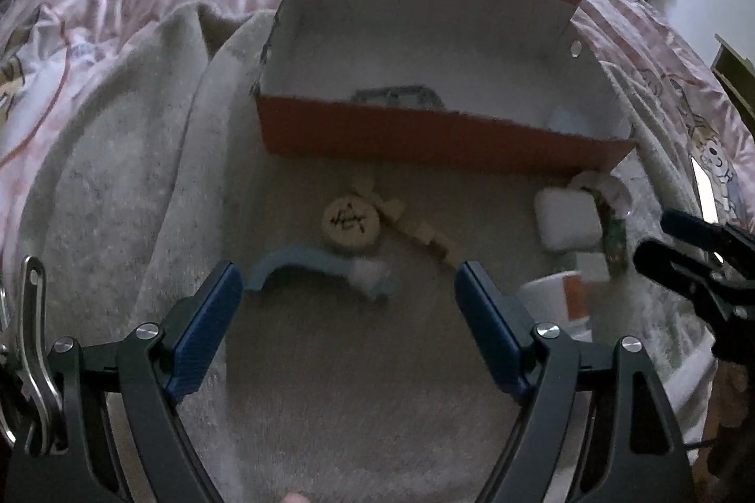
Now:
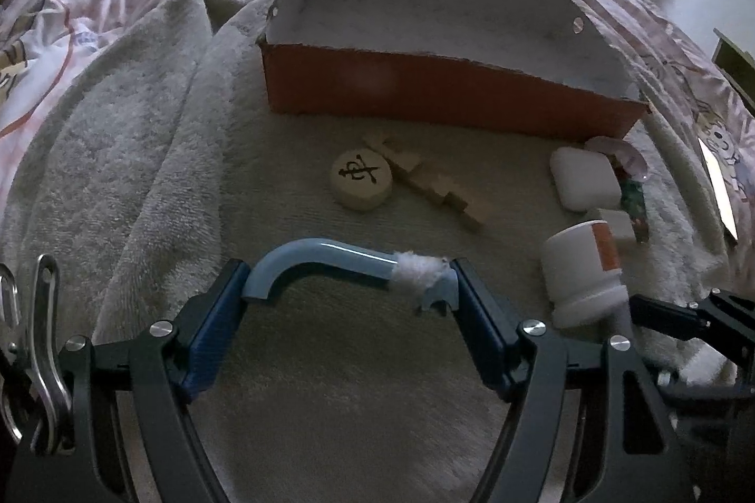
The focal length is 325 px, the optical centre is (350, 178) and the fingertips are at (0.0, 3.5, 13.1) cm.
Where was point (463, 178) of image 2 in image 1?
[447, 225]
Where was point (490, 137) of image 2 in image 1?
[476, 178]
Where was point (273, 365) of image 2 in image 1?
[273, 391]
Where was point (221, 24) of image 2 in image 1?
[216, 48]
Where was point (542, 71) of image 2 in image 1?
[531, 107]
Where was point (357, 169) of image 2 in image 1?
[347, 219]
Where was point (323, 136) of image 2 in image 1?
[315, 181]
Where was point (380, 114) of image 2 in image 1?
[370, 156]
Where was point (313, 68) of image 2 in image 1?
[306, 119]
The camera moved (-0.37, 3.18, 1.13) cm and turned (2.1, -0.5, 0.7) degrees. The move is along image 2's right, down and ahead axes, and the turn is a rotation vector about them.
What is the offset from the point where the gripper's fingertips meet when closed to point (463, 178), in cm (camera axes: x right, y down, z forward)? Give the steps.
Same point in image 1: (447, 225)
Lens distortion: small
With the camera's turn undone = (447, 225) rotated by (-2.1, 0.5, -0.7) degrees = (451, 236)
Parallax in y = 236 - 178 = 58 px
Pixels from centre = 236 - 178 = 58 px
Depth = (focal length * move down - pixels from centre * move ahead) / parallax = (325 * 3.18 - 58 * 1.13) / 58 = (1033.5 - 65.54) / 58 = 967.96 / 58 = 16.7 cm
Right of the camera ~ 6.0 cm
Down from the camera ~ 0.0 cm
Offset = (right, down, depth) - fingertips = (6.0, 0.0, 16.7) - (0.0, 3.5, 13.1) = (6.0, -3.5, 3.6) cm
If I closed now, would that point be between the fingertips? no
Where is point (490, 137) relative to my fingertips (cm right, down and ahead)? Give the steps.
Same point in image 1: (476, 178)
Lens distortion: small
With the camera's turn undone = (476, 178) rotated by (-2.1, 0.5, -0.7) degrees = (479, 188)
Parallax in y = 188 - 137 = 51 px
Pixels from centre = 188 - 178 = 10 px
Depth = (focal length * move down - pixels from centre * move ahead) / parallax = (325 * 3.18 - 10 * 1.13) / 51 = (1033.5 - 11.3) / 51 = 1022.2 / 51 = 20.0 cm
Right of the camera ~ 9.2 cm
Down from the camera ~ -2.7 cm
Offset = (right, down, depth) - fingertips = (9.2, -2.7, 20.0) - (0.0, 3.5, 13.1) = (9.2, -6.2, 6.9) cm
If I closed now, would that point be between the fingertips? no
